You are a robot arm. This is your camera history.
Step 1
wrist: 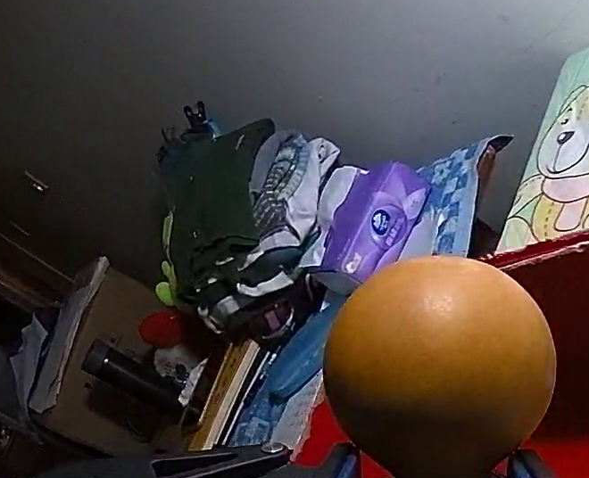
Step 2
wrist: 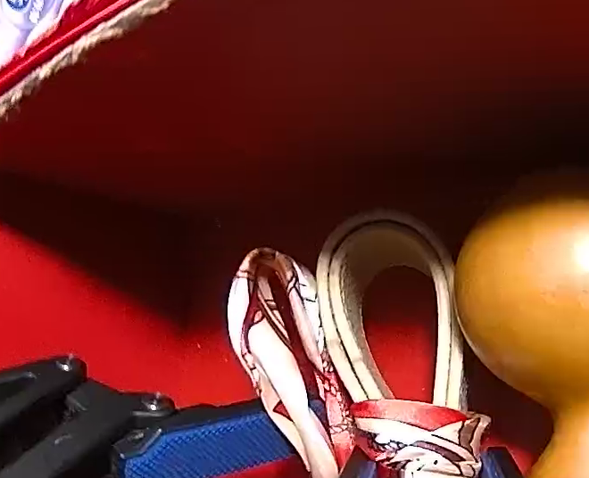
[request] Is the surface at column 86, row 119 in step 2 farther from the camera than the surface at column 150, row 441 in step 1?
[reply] No
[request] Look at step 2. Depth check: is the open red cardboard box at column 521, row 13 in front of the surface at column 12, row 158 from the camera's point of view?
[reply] Yes
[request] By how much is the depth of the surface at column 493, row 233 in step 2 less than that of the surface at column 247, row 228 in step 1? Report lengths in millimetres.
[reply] 725 millimetres
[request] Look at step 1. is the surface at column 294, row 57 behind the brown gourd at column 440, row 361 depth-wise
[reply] Yes
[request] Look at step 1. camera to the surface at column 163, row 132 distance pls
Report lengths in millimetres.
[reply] 1279 millimetres
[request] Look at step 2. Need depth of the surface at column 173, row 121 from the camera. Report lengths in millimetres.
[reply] 163 millimetres
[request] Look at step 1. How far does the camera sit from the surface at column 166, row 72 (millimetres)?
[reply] 1116 millimetres
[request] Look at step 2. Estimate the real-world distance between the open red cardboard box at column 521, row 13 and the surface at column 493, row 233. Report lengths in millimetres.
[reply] 52 millimetres
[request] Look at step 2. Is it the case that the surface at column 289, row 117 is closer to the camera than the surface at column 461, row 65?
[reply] No
